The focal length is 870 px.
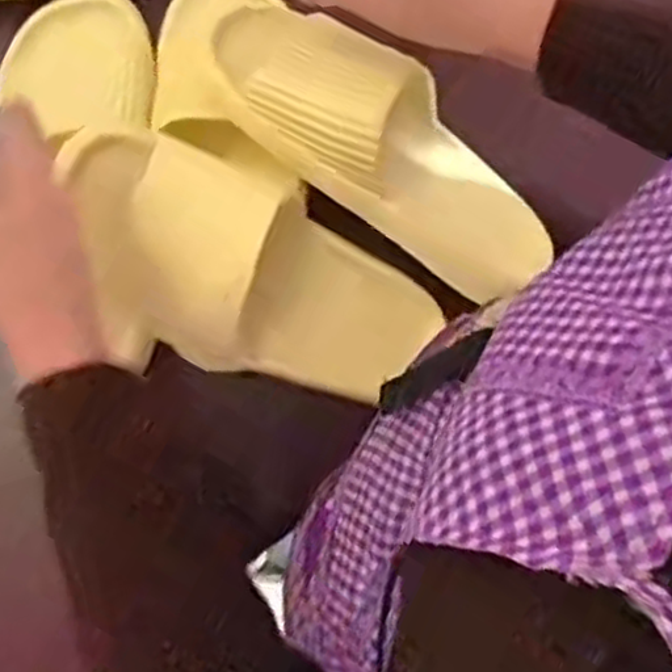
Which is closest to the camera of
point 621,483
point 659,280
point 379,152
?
point 621,483

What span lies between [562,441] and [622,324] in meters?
0.05

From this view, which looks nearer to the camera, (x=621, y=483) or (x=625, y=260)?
(x=621, y=483)

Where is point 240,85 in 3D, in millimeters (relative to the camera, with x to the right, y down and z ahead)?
(-55, -146, 491)

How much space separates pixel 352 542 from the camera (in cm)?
45.2

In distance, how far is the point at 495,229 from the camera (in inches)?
21.16

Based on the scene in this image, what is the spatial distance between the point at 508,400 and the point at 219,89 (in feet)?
0.94

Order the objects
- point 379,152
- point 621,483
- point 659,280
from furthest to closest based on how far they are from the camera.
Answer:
point 379,152 → point 659,280 → point 621,483

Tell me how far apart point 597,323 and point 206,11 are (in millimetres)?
369

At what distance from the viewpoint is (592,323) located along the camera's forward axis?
28.7cm

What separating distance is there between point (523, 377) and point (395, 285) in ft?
0.83

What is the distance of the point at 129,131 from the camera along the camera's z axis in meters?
0.47

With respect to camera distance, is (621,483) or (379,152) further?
(379,152)

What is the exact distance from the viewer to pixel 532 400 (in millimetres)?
273

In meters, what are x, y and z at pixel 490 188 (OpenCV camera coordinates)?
(0.096, -0.094, 0.551)

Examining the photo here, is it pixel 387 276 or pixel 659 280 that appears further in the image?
pixel 387 276

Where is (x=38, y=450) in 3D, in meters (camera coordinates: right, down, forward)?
(-0.190, 0.073, 0.553)

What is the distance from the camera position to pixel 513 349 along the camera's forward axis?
0.30m

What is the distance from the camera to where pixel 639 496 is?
8.69 inches

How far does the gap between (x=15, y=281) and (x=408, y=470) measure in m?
0.20

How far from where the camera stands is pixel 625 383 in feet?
0.83

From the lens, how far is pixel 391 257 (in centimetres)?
55.0

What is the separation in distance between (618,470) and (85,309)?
0.764 feet
